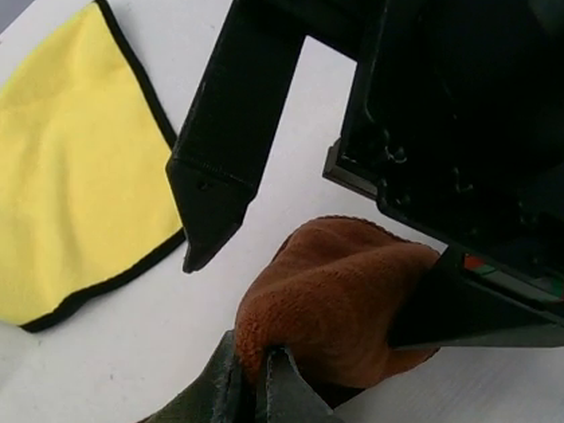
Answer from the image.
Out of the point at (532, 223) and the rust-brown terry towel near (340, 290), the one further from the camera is the rust-brown terry towel near (340, 290).
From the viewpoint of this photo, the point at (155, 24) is 48.6 centimetres away.
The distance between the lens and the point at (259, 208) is 36.6 centimetres.
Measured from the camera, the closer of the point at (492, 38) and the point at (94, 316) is the point at (492, 38).
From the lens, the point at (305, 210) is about 35.4 centimetres away.
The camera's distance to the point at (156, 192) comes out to 39.9 centimetres.
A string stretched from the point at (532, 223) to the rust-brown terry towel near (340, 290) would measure 5.7 centimetres.
